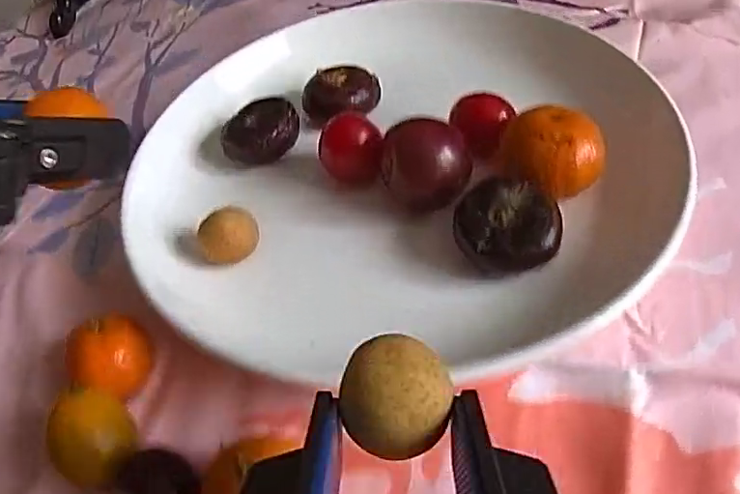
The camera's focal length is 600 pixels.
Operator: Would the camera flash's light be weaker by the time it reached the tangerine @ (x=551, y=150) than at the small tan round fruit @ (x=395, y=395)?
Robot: yes
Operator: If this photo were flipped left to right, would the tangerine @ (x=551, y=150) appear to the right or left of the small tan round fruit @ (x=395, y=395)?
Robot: left
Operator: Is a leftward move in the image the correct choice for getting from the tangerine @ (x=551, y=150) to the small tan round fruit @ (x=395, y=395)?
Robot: yes
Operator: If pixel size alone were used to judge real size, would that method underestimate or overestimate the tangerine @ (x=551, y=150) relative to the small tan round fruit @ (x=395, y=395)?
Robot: underestimate
